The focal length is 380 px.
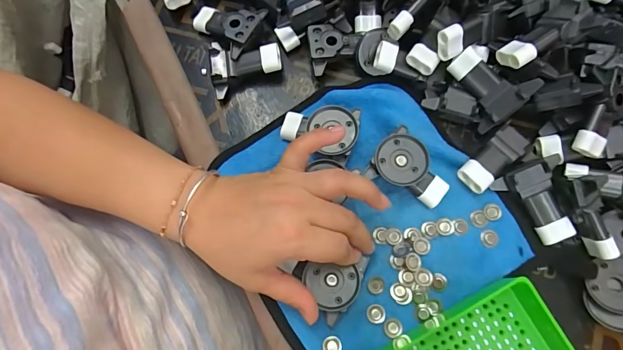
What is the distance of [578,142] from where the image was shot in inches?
11.65

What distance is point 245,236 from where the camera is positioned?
0.236 meters

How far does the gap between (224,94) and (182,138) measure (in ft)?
0.182

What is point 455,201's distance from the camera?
31.6 centimetres

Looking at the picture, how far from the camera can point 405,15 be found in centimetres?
30.7

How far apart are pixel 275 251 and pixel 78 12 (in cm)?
36.0

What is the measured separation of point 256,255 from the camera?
0.776 ft

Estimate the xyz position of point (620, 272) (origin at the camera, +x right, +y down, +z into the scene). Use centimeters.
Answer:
(23.7, 7.5, 29.0)

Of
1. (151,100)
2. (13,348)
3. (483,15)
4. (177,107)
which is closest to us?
(13,348)

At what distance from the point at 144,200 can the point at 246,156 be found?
100 millimetres

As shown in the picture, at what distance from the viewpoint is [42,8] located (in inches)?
23.21

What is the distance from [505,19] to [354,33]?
0.127m

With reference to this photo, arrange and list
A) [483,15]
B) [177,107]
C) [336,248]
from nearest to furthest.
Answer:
[336,248] → [483,15] → [177,107]

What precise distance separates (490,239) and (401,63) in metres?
0.166

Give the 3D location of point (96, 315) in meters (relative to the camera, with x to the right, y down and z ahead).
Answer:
(-0.133, 0.087, 0.233)

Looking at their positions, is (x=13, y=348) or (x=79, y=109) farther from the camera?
(x=79, y=109)

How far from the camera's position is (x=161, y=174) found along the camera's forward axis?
0.262 metres

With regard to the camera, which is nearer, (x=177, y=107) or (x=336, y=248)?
(x=336, y=248)

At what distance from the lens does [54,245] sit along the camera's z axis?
0.238 meters

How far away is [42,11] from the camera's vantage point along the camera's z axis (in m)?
0.594

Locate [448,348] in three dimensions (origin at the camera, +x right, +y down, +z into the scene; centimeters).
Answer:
(10.2, 12.9, 28.1)

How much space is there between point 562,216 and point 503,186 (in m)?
0.048

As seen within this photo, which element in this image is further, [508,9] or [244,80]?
[244,80]
